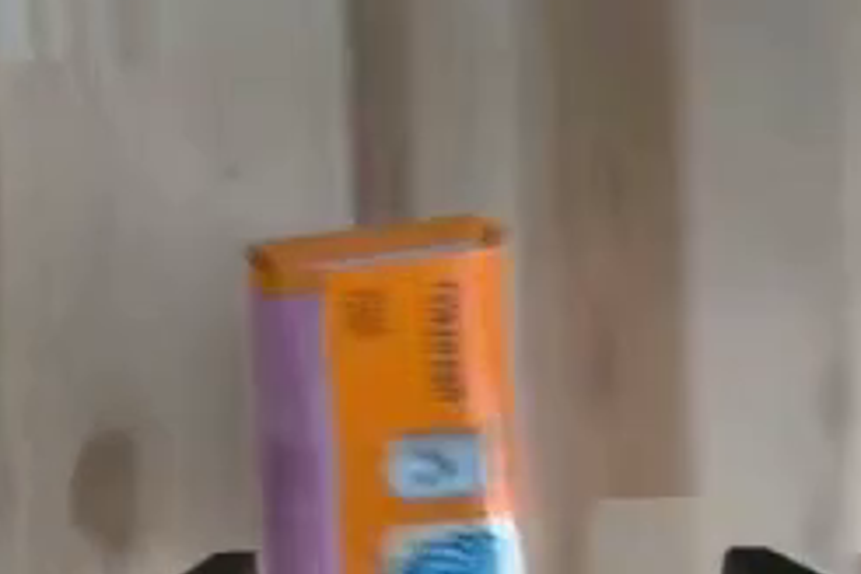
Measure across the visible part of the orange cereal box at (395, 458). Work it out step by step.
Physical size ≈ 3.8 cm
Edge pixels: (263, 469), (515, 449)
Size in the image = √((515 - 263)² + (469 - 449)²) = 253 px
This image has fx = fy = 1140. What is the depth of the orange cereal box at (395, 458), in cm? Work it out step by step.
Depth = focal length · physical size / size in the image = 1140 · 3.8 / 253 = 17.1 cm
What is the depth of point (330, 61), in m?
0.29
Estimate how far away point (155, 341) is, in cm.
28.9
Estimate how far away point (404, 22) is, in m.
0.29
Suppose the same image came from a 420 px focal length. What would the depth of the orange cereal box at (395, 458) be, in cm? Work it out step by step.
Depth = focal length · physical size / size in the image = 420 · 3.8 / 253 = 6.3 cm
